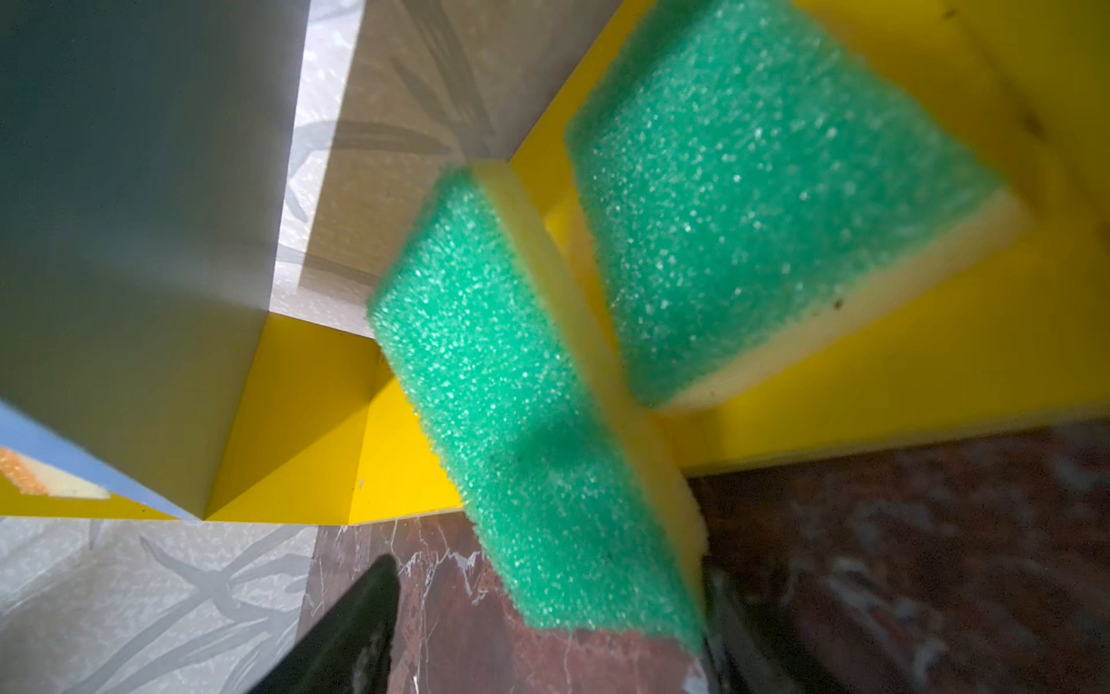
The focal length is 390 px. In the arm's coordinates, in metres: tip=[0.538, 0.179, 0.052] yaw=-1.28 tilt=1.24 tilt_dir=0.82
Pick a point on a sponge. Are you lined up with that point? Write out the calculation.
Sponge: pixel (784, 200)
Spot straight below the gripper: (573, 572)
Offset right in the image ≈ 0.070 m
Offset up in the image ≈ 0.058 m
Image right, in the arm's axes = (cos(yaw), sin(yaw)) = (cos(-1.28), sin(-1.28)) = (0.287, -0.958)
Image up, in the arm's axes = (-sin(yaw), cos(yaw)) = (0.958, 0.287)
Move = offset right · image right + offset up · image up = 0.070 · (0.287, -0.958) + 0.058 · (0.958, 0.287) = (0.076, -0.050) m
Target = tip + move = (0.538, 0.179) + (0.076, -0.050) = (0.614, 0.129) m
Length of the move = √(0.076² + (-0.050)²) = 0.091 m
Lined up (within 0.02 m)? 0.091 ≥ 0.02, so no
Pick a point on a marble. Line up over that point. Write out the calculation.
Marble: pixel (927, 562)
Spot straight below the gripper: (573, 572)
Offset right in the image ≈ 0.062 m
Offset up in the image ≈ 0.002 m
Image right, in the arm's axes = (cos(yaw), sin(yaw)) = (cos(-1.28), sin(-1.28)) = (0.287, -0.958)
Image up, in the arm's axes = (-sin(yaw), cos(yaw)) = (0.958, 0.287)
Move = offset right · image right + offset up · image up = 0.062 · (0.287, -0.958) + 0.002 · (0.958, 0.287) = (0.020, -0.059) m
Target = tip + move = (0.538, 0.179) + (0.020, -0.059) = (0.558, 0.120) m
Length of the move = √(0.020² + (-0.059)²) = 0.062 m
Lined up already (within 0.02 m)? 0.062 ≥ 0.02, so no
